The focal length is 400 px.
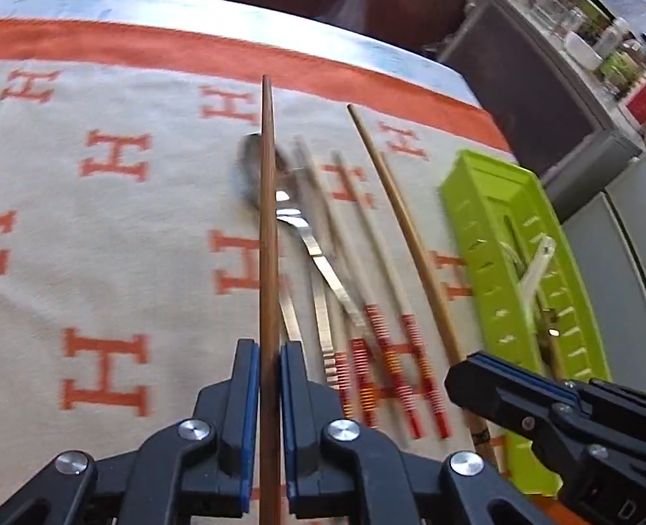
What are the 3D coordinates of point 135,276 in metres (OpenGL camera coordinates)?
(-0.106, -0.009, -0.210)

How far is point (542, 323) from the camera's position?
0.324 meters

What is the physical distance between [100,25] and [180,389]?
349 mm

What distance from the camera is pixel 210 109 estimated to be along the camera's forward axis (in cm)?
29.8

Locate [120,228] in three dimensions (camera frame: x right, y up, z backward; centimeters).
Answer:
(-12.1, 2.0, -21.9)

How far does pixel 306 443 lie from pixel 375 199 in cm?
26.4

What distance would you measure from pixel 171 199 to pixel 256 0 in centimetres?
91.3

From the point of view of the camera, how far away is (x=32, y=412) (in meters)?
0.150

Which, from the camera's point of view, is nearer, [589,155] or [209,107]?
[209,107]

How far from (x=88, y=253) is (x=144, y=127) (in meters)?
0.113

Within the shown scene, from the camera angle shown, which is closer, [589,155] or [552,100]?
[589,155]

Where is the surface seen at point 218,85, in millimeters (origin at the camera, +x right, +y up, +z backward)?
(-88, 154, -316)

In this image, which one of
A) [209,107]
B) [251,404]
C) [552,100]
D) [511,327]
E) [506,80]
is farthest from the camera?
[506,80]

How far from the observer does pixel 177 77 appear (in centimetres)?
30.2

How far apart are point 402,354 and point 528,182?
0.837 ft

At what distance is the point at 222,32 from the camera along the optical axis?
0.368 m

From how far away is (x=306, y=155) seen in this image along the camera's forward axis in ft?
1.019

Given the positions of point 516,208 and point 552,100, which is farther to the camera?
point 552,100

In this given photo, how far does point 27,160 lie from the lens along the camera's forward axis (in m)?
0.209

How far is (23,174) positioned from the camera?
0.204 metres

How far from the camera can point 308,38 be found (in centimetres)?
43.1

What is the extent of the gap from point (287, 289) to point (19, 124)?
23.0cm

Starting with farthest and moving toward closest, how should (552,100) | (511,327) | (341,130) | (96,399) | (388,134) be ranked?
(552,100), (388,134), (341,130), (511,327), (96,399)
